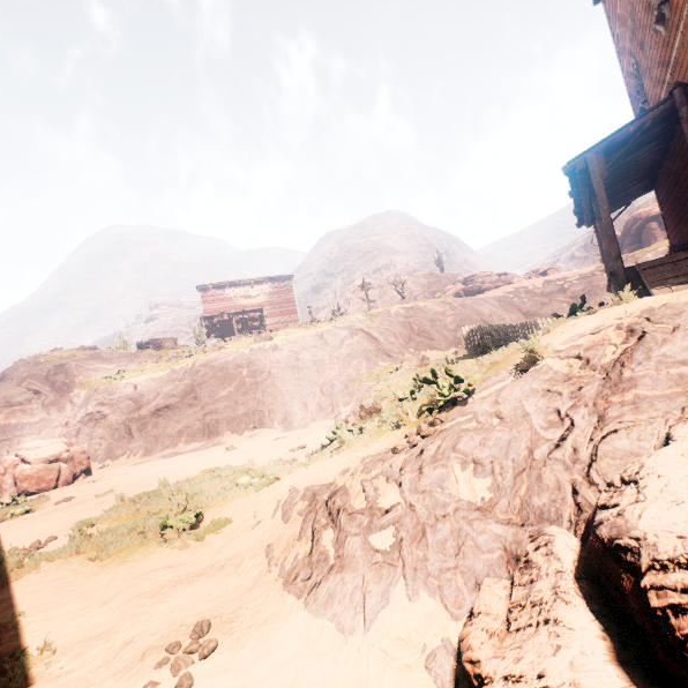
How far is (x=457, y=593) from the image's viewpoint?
2.83 m

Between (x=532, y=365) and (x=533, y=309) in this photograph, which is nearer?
(x=532, y=365)

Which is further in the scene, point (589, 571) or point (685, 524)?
point (589, 571)

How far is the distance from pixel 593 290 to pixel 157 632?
3415cm

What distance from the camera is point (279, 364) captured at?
2300 centimetres

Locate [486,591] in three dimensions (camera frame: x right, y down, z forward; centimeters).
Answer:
(101, 176, 262)

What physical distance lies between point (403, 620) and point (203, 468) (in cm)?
1131

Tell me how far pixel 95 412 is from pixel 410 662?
962 inches

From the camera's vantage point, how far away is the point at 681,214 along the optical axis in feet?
33.0

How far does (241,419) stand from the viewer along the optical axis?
20.4 metres

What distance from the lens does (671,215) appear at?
11193 millimetres

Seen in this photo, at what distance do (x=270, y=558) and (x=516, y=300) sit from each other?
3273 centimetres

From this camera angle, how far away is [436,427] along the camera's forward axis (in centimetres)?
492

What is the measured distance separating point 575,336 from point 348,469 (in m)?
3.44

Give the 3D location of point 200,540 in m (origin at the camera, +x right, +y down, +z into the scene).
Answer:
(-2.37, 3.24, 6.08)

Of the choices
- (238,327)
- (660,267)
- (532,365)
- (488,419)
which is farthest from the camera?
(238,327)

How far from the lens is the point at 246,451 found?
47.4 feet

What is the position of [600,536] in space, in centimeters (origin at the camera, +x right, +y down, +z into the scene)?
(132, 99, 190)

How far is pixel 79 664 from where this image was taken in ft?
11.7

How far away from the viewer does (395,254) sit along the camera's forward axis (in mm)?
68548

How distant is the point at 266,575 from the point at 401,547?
79.6 inches

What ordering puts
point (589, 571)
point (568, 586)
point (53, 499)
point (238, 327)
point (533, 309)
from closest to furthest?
point (568, 586) < point (589, 571) < point (53, 499) < point (533, 309) < point (238, 327)

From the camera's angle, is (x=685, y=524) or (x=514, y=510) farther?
(x=514, y=510)
